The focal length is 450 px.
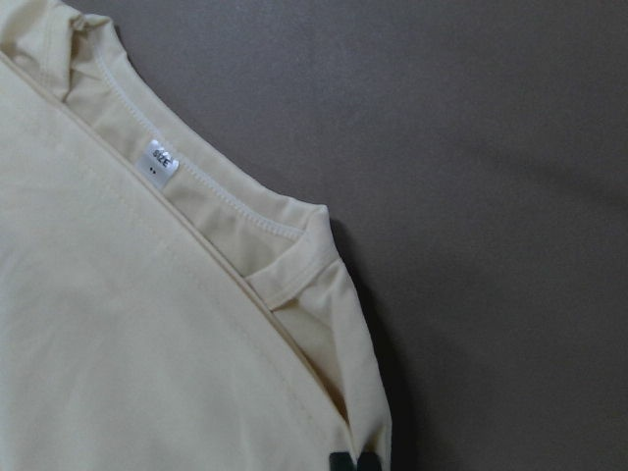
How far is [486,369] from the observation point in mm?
163

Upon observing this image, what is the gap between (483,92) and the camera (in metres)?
0.17

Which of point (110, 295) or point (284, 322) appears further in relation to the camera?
point (110, 295)

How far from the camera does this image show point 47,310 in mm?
226

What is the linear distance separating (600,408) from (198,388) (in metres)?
0.15

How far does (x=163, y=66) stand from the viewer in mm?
216

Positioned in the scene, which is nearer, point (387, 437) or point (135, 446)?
point (387, 437)

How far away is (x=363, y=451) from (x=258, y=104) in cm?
14.4

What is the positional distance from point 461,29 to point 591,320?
0.12m

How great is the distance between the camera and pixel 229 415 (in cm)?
18.4

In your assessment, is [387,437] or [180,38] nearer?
[387,437]

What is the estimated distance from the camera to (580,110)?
158mm

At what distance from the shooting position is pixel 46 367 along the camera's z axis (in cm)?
22.4

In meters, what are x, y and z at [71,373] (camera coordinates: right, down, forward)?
(-0.118, 0.067, 0.219)

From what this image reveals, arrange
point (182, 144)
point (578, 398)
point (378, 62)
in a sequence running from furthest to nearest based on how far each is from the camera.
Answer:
point (182, 144)
point (378, 62)
point (578, 398)

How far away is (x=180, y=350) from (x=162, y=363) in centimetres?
1.1

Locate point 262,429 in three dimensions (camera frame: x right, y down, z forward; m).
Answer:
(-0.021, 0.076, 0.177)

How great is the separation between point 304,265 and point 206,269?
0.05m

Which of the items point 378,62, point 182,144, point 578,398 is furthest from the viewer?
point 182,144

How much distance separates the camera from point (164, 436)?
19.5 cm

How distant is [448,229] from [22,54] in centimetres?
22.8

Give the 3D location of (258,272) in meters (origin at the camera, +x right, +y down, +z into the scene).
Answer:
(-0.024, 0.016, 0.189)

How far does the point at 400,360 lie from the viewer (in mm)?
173
